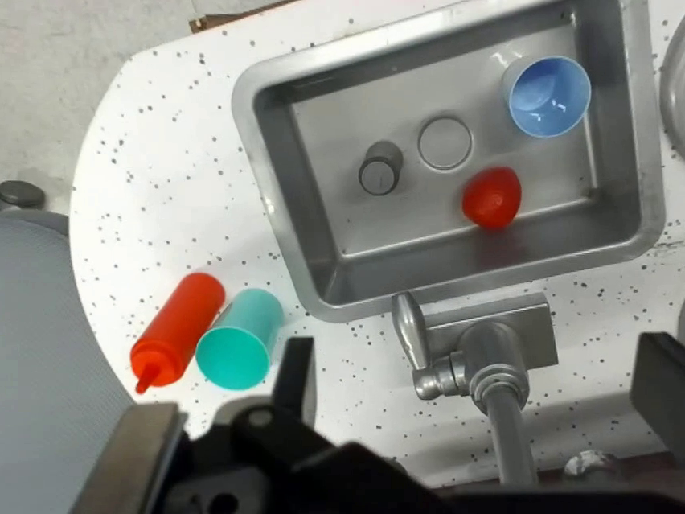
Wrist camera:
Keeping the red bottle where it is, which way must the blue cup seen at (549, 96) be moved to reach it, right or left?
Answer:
Left.
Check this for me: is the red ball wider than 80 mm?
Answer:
No.
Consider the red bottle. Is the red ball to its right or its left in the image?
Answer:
Right.
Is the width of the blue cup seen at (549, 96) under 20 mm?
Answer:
No.
